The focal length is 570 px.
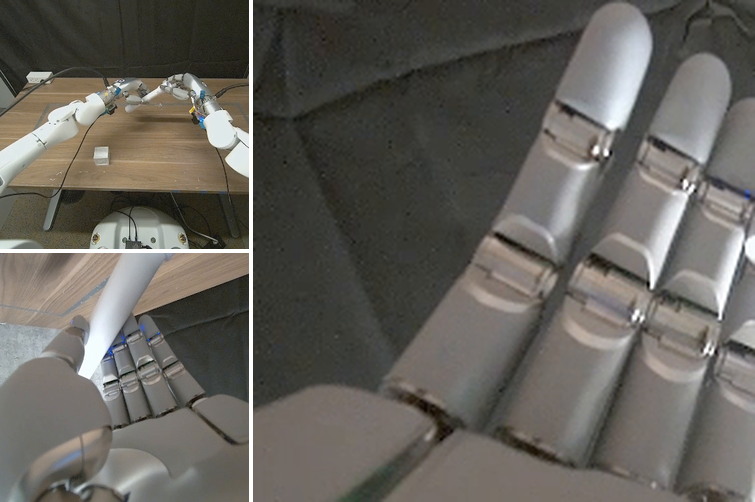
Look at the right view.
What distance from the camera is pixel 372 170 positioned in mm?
577

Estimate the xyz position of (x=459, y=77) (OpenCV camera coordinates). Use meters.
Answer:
(-0.031, -0.141, 0.575)

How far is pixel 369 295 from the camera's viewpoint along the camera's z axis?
1.903 feet

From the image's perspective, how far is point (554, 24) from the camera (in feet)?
1.887

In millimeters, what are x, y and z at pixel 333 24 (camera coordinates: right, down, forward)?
(-127, -169, 572)

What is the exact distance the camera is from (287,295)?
57.9 cm

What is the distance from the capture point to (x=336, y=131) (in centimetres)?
57.6

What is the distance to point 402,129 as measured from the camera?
0.577 m

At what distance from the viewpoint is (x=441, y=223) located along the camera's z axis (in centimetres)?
57.9

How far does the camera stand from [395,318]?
0.580m

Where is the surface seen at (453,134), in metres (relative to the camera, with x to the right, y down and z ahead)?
(-0.036, -0.095, 0.577)

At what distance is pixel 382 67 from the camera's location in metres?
0.574
